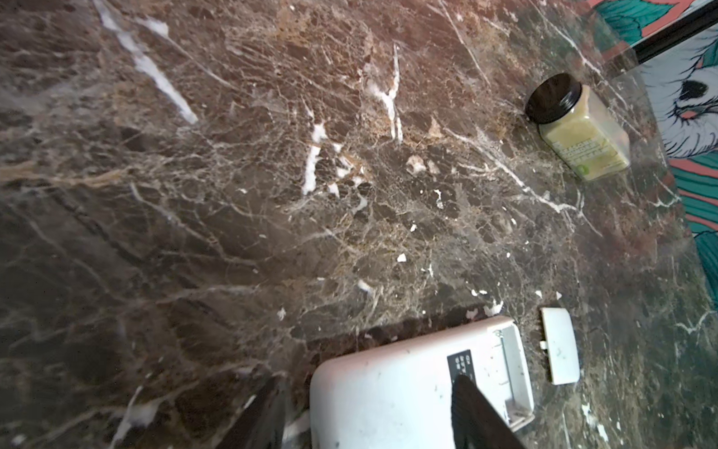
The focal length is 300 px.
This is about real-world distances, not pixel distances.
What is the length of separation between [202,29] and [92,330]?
0.12m

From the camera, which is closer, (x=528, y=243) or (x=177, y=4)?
(x=177, y=4)

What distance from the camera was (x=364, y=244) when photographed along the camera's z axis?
160 millimetres

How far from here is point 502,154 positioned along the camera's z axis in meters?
0.25

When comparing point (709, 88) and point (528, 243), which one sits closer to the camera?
point (528, 243)

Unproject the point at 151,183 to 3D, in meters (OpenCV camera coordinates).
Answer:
(-0.078, -0.015, 0.117)

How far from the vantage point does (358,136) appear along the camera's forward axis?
0.571 feet

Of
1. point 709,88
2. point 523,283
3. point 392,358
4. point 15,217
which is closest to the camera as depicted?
point 15,217

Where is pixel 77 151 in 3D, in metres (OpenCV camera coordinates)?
(-0.098, -0.024, 0.107)

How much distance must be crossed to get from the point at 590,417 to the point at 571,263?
0.368 ft

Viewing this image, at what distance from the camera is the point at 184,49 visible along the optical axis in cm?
13.4

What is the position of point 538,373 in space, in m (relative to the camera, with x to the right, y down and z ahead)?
(0.125, 0.096, 0.210)

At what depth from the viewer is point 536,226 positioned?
0.25 m

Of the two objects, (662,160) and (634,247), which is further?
(662,160)

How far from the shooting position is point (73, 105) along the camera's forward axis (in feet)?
0.36

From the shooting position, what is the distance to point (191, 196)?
123 mm

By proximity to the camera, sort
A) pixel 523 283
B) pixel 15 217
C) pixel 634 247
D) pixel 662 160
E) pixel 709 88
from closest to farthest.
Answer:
pixel 15 217
pixel 523 283
pixel 634 247
pixel 662 160
pixel 709 88

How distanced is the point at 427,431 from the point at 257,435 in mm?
89

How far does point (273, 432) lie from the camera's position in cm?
8.5

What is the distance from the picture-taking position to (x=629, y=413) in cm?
26.2

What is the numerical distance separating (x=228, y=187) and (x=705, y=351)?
2.005ft

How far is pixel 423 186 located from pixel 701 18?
778 millimetres

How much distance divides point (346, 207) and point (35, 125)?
118 mm
